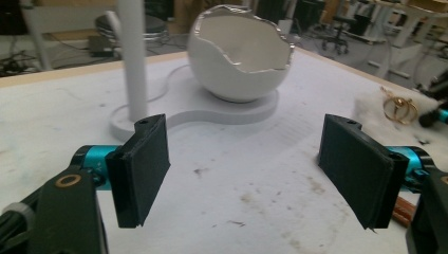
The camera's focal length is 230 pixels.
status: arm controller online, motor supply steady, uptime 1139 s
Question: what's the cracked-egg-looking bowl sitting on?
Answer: a flat white base on the table

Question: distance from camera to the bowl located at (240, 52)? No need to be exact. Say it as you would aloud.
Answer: thirty-five centimetres

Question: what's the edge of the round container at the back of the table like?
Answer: jagged, with a shiny metallic trim

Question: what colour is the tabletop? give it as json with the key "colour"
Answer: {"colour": "white"}

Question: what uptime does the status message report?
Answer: the reported uptime is 1139 s.

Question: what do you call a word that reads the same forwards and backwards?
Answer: a word like that is called a palindrome.

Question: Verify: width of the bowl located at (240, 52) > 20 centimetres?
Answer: no

